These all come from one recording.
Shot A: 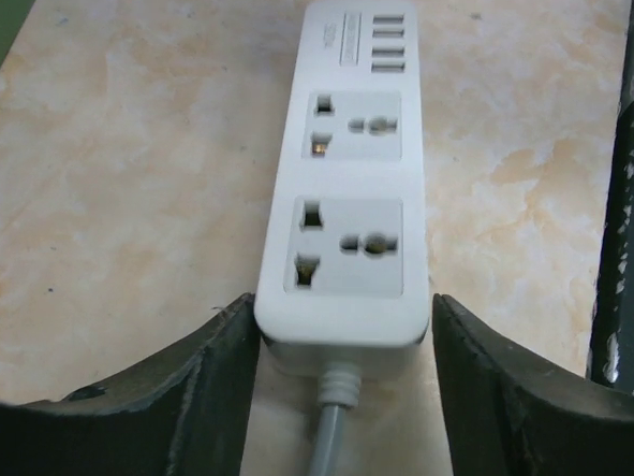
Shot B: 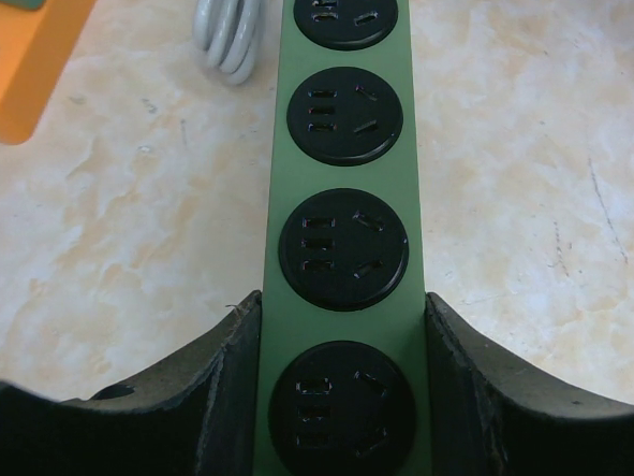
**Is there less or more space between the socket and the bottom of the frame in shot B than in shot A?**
more

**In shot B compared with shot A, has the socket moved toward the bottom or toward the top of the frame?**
toward the top

